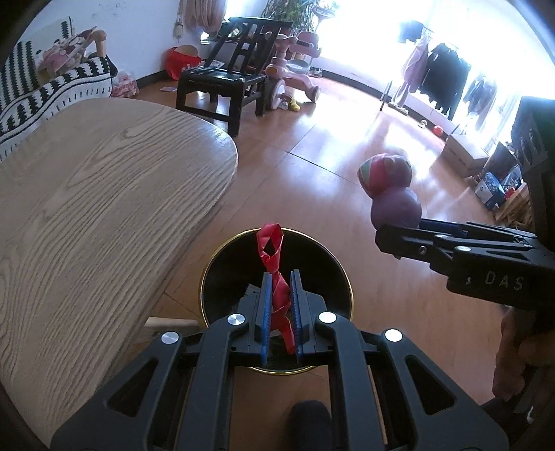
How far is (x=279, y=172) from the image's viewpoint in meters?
0.892

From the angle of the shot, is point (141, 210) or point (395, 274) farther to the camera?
point (395, 274)

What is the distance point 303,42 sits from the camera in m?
0.915

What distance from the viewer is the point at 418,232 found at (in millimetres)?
114

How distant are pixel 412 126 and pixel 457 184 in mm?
1056

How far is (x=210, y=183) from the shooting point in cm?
16.2

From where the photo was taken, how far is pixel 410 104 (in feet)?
7.192

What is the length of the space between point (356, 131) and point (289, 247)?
4.336 feet

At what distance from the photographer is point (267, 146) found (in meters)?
0.997

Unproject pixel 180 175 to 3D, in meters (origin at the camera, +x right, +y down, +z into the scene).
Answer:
(-0.082, -0.041, 0.161)

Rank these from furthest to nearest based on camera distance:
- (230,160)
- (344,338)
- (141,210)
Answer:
(230,160), (141,210), (344,338)

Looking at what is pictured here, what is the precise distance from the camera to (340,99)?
183.7 centimetres

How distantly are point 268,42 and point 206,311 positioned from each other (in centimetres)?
129.0

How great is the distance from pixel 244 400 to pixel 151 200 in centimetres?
50.2

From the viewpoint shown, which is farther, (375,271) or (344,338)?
(375,271)

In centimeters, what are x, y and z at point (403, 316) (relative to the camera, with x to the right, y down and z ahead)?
(42.3, 30.9, 58.6)

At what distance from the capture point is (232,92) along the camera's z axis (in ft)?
2.786
